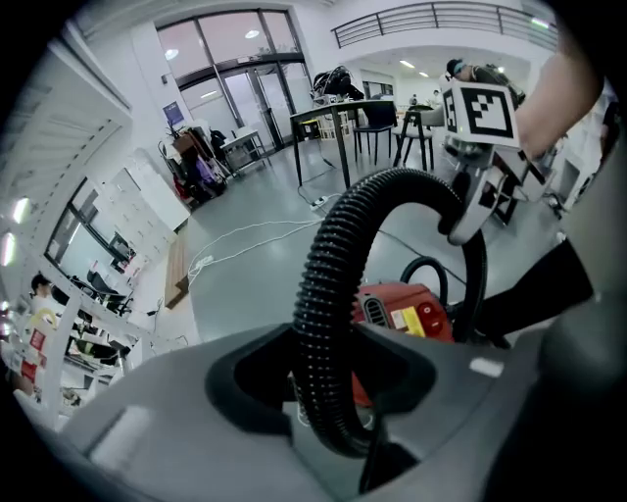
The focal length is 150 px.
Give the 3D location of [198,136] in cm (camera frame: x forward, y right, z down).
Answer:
(193.7, -229.0, -214.4)

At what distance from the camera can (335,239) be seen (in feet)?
0.341

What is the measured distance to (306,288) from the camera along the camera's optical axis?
10.0 centimetres

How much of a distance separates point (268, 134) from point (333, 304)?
4736 mm

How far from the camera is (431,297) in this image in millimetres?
238

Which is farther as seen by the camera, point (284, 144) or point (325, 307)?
point (284, 144)

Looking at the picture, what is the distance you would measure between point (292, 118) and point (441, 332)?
5.243ft

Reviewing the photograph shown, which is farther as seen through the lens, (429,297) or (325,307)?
(429,297)

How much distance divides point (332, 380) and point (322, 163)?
7.834ft

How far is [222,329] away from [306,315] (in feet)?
3.114

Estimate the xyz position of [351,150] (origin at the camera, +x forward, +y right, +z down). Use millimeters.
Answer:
(2160, 544, -1637)

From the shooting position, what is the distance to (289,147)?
11.863 ft

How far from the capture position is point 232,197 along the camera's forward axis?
2.136m

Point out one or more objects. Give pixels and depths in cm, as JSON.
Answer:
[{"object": "ribbed vacuum hose", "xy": [322, 285], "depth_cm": 9.8}]

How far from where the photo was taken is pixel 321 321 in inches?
3.66

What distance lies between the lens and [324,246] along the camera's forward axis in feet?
0.341

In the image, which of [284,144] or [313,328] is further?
[284,144]

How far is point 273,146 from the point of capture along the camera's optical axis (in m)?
3.593
